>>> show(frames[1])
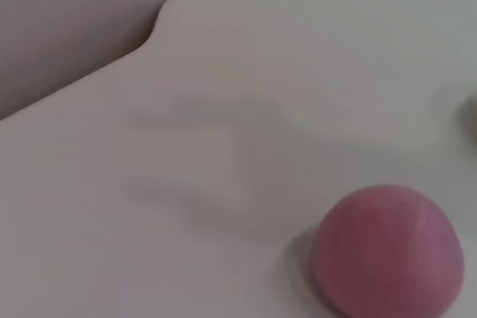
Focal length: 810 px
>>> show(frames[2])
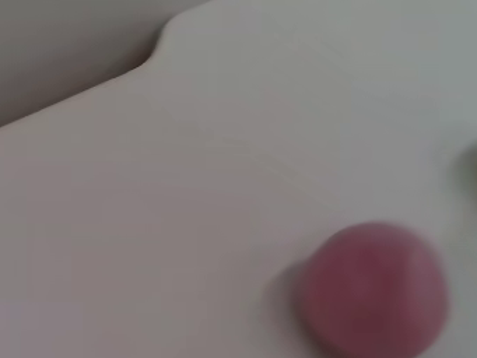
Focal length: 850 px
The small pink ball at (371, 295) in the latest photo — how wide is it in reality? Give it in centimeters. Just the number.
6.3

